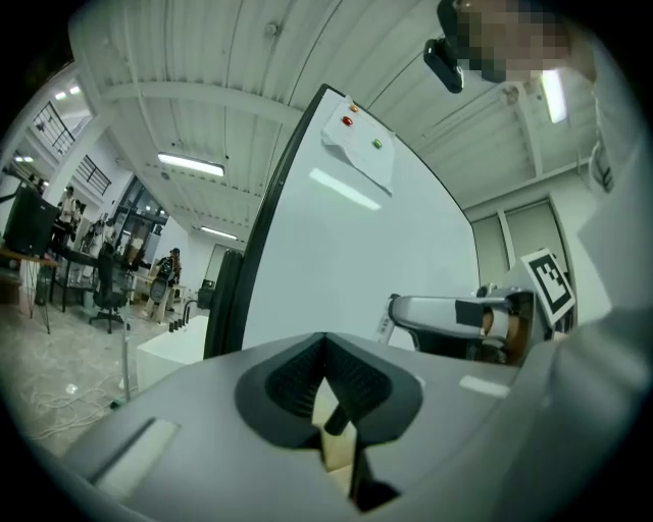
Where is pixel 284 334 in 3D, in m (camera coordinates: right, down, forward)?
(-0.048, 0.087, 0.164)

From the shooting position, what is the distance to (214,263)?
12.667ft

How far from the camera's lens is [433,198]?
449 mm

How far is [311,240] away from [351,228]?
74 millimetres

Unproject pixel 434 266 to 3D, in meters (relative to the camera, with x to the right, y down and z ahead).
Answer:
(0.288, 0.018, 0.360)

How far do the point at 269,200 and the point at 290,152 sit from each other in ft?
0.316

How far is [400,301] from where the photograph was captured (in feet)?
0.391

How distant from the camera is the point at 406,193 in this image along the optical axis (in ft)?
1.157

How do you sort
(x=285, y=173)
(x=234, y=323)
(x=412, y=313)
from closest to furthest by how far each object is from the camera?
(x=412, y=313) → (x=234, y=323) → (x=285, y=173)

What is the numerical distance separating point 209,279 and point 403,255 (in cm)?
487.8

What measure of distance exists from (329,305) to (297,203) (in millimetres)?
145

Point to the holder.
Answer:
(336, 444)

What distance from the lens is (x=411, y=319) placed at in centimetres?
10.8

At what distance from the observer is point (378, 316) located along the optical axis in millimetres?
236

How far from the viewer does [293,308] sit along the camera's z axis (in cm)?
17.6

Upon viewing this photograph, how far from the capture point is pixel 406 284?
0.286 metres

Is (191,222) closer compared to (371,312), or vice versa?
(371,312)

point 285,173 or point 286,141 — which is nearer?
point 285,173
